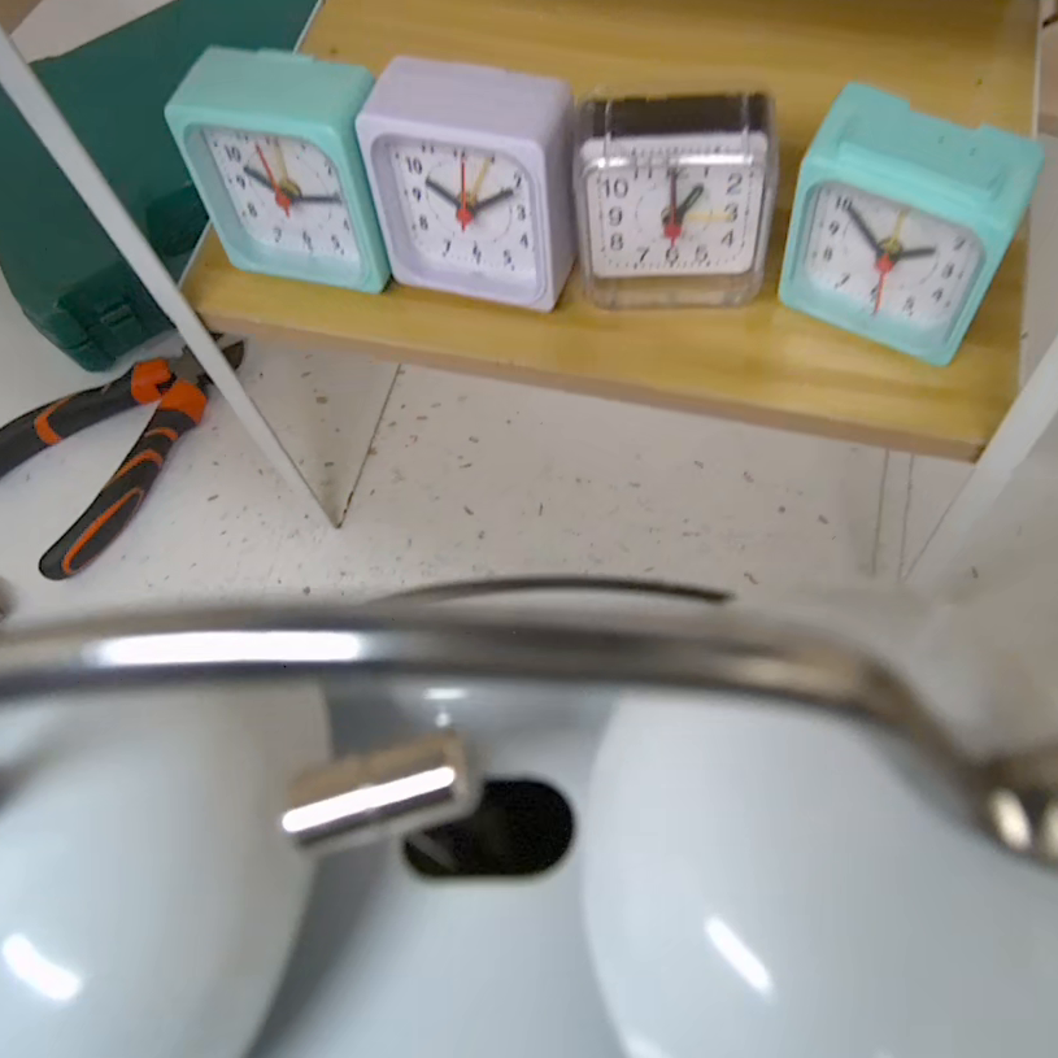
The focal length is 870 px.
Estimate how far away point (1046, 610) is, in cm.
41.3
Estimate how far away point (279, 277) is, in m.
0.308
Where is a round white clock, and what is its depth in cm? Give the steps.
Pixel: (462, 130)
Edges: (368, 170), (567, 195)
Size in pixels = √((567 − 368)² + (195 − 170)²) = 201 px
Actual size ≈ 6.1 cm
Distance from the camera = focal length × actual size / size in pixels = 870 × 6.1 / 201 = 26.4 cm
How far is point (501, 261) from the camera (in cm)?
27.9
